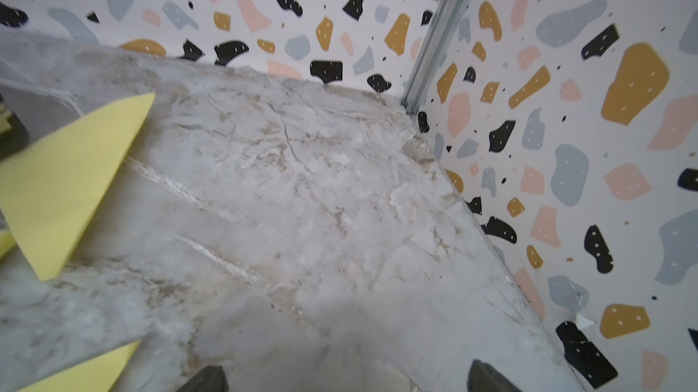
Robot self-check: advance 20 centimeters in gripper direction; still short of the paper at (46, 187)? Answer yes or no. No
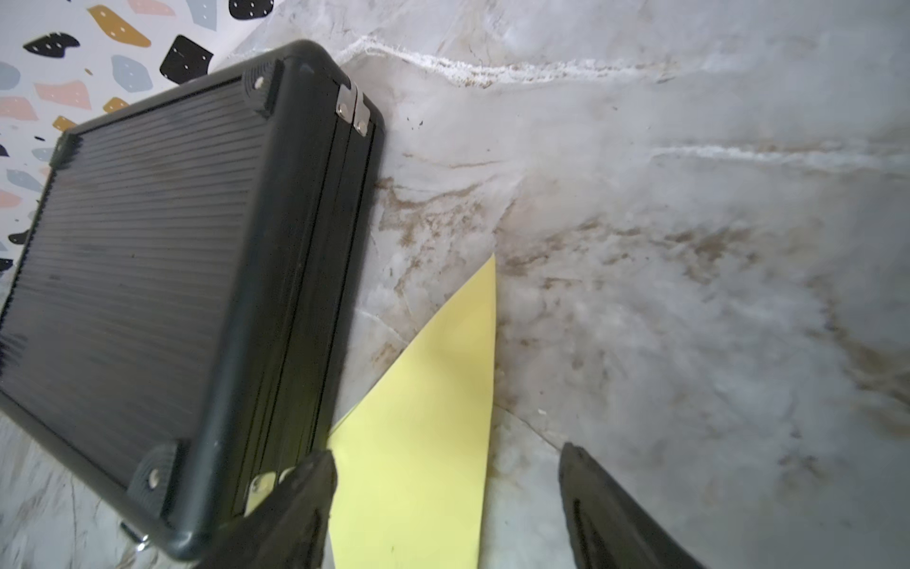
Robot self-check: advance 2.1 centimeters in gripper direction; still short of the yellow triangle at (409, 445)? Answer yes or no. Yes
